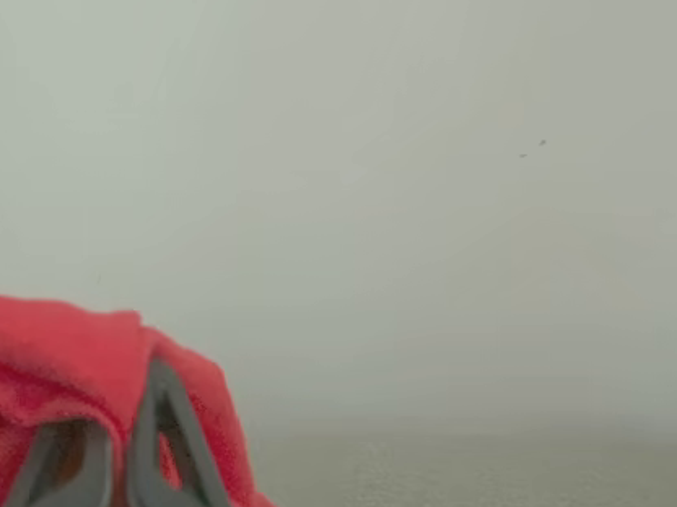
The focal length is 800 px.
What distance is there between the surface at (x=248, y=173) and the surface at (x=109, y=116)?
I'd say 13.6 centimeters.
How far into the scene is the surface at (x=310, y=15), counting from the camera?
71.2 centimeters or so.
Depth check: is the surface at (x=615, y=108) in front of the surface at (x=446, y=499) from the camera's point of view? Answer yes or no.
No.
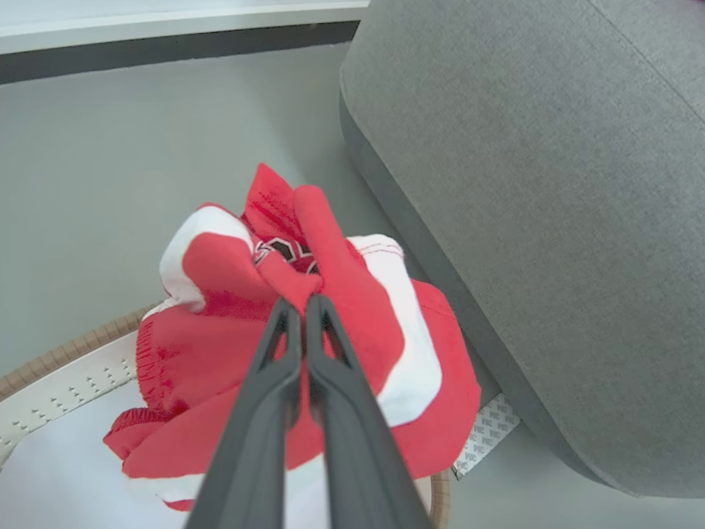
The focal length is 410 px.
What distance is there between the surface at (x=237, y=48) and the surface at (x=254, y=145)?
I'd say 18.4 centimeters.
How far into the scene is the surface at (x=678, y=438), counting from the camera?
33.0 centimeters or so.
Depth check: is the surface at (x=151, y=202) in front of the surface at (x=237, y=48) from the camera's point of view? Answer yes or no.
Yes.
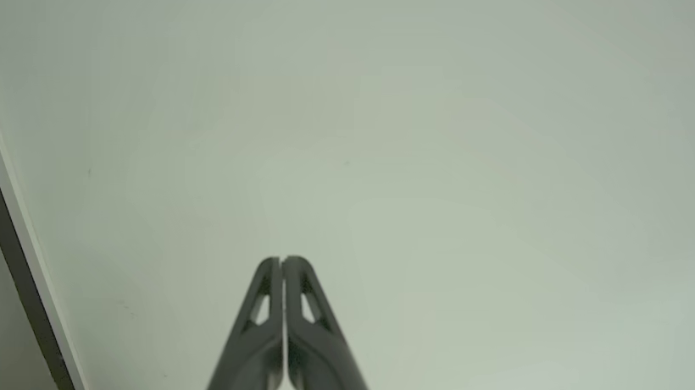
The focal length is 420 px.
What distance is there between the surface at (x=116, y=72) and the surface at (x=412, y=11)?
I'd say 42.0 centimeters.
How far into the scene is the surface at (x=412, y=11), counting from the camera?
59.4 centimeters or so.
